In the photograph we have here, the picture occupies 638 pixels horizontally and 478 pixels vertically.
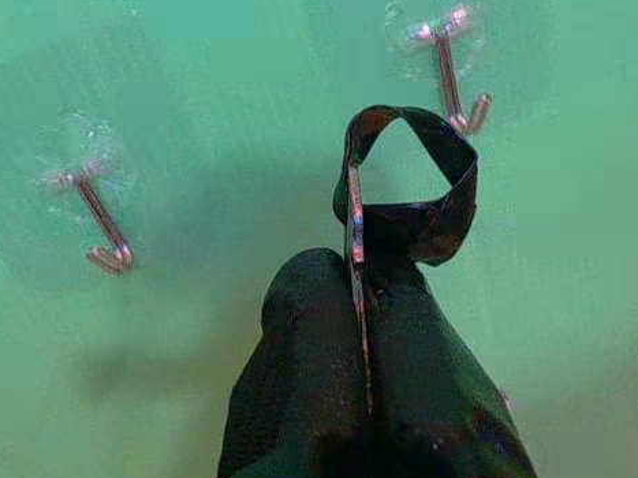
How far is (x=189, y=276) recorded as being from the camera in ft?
0.48

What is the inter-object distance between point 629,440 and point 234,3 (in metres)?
0.20

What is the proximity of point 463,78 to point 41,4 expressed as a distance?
0.320 ft

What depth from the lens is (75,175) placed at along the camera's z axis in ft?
0.43

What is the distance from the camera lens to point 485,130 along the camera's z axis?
0.14 metres

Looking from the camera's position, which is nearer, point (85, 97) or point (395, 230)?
point (395, 230)

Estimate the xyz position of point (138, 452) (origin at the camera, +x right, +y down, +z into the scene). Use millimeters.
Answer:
(-53, 63, 163)

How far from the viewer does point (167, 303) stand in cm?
14.7

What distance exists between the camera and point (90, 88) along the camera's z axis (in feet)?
0.41

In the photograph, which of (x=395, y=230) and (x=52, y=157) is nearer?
(x=395, y=230)

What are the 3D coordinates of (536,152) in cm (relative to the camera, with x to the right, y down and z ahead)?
(5.8, -2.3, 15.0)

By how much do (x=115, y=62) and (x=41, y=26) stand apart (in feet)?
0.05

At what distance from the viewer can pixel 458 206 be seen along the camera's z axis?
0.323 feet

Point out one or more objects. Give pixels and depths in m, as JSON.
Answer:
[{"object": "small metal hook", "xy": [448, 66], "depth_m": 0.137}]

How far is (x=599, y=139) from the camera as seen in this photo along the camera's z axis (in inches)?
6.01

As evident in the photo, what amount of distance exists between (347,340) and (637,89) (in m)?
0.12

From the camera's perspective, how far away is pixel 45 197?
130 mm

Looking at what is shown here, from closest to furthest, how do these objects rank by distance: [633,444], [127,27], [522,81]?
[127,27] → [522,81] → [633,444]
